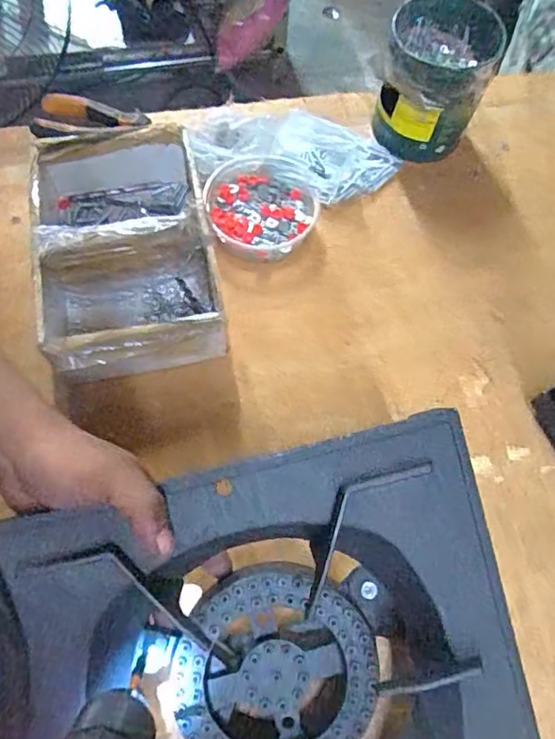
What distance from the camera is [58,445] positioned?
330 mm

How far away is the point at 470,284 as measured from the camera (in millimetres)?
556

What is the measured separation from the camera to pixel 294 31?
198.2 centimetres

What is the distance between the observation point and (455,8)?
0.548m

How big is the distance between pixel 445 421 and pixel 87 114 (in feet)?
1.682

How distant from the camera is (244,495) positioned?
34.1 cm

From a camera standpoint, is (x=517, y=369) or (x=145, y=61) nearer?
(x=517, y=369)

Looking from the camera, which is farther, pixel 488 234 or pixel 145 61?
pixel 145 61

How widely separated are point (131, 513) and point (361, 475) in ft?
0.434

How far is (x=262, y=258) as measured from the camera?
554 millimetres

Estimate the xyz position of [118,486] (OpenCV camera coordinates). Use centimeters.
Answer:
(-8.7, 6.4, 31.5)

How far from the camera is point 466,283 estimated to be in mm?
556

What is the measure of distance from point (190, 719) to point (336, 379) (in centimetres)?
28.5

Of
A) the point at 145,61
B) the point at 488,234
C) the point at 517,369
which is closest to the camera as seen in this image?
the point at 517,369

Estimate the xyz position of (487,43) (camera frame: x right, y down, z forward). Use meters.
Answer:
(0.214, -0.334, 0.551)

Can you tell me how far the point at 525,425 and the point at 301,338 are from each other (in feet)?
0.718

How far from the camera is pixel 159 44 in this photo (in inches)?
56.88

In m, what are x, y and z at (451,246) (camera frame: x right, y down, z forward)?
(0.182, -0.128, 0.575)

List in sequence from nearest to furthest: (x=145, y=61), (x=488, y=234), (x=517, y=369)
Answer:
(x=517, y=369), (x=488, y=234), (x=145, y=61)

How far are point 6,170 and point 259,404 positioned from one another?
37.3cm

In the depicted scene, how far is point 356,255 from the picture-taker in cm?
57.6

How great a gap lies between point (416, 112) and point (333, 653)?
0.492 meters

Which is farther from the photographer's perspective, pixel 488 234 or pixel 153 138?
pixel 488 234
